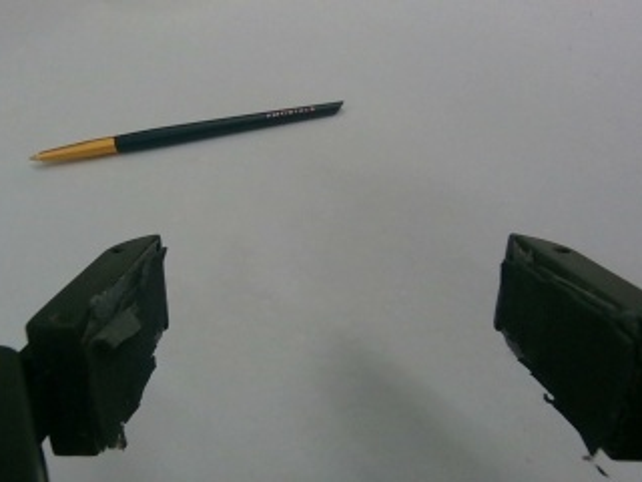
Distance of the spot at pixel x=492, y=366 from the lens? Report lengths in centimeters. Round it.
Roughly 14cm from the viewpoint.

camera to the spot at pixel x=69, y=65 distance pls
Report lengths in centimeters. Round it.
24cm.

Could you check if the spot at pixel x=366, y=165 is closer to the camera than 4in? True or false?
false

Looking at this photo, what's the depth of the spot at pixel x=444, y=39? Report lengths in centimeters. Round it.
Its depth is about 24cm.

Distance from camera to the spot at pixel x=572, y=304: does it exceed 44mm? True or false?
true

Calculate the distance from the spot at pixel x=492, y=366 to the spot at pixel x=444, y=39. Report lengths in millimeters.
It's about 181mm.

